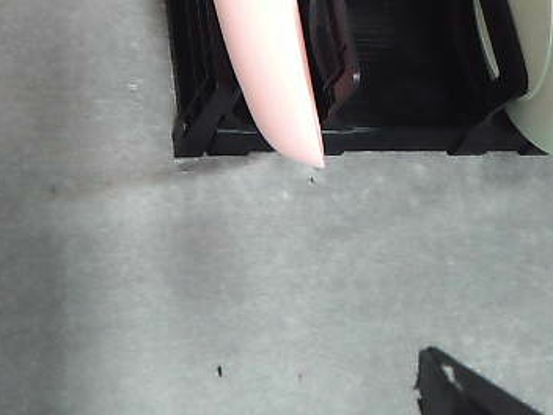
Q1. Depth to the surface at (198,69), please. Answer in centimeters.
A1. That's 36 cm.

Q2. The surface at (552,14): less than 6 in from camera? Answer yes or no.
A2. no

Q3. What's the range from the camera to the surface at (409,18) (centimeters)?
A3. The surface at (409,18) sits about 47 cm away.

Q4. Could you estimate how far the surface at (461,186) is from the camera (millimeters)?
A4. The depth is 446 mm.

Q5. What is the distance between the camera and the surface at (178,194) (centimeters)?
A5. It's 38 cm away.

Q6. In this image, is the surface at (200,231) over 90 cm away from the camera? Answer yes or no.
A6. no

